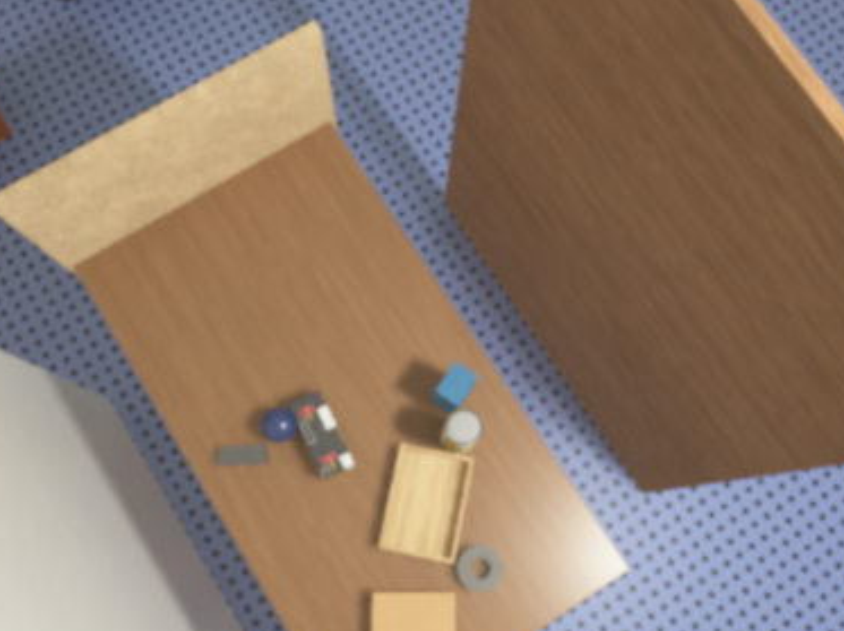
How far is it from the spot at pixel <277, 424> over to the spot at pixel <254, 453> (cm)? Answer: 7.3 cm
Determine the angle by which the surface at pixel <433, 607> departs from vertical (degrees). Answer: 90°
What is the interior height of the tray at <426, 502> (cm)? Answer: 2.6 cm
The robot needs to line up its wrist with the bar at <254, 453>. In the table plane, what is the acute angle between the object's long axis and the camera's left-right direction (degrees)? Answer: 3°
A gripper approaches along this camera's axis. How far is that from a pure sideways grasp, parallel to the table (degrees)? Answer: 74°
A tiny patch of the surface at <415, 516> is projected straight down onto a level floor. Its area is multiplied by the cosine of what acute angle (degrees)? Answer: 0°
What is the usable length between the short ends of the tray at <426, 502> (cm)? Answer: 15.4 cm
